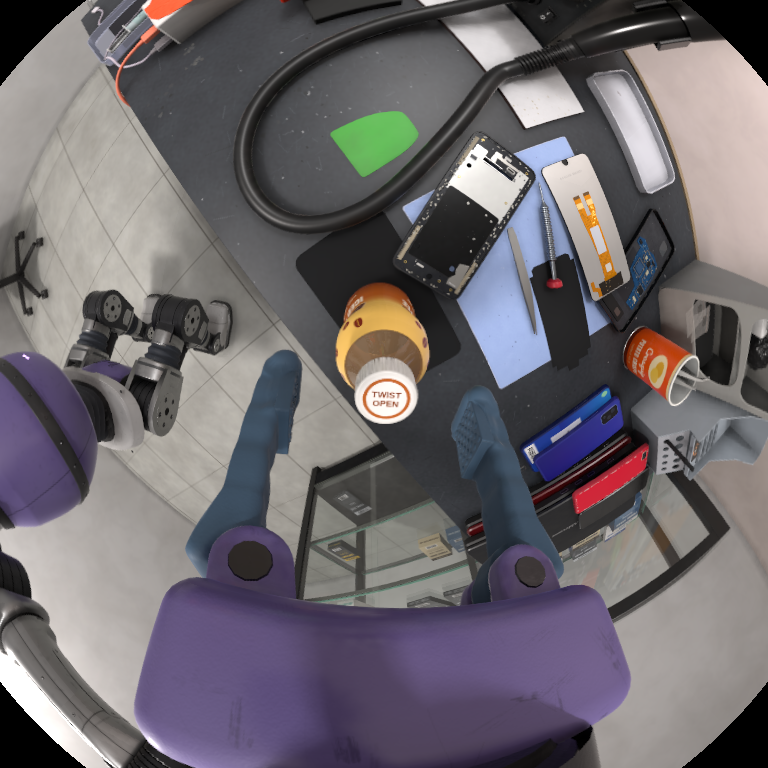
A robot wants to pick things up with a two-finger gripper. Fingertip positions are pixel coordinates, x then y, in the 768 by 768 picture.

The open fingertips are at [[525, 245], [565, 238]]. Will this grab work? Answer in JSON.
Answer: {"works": true}

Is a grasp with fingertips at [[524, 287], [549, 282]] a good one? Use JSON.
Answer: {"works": false, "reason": "finger_hits_object"}

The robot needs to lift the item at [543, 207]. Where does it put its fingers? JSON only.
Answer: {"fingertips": [[533, 236], [557, 234]]}

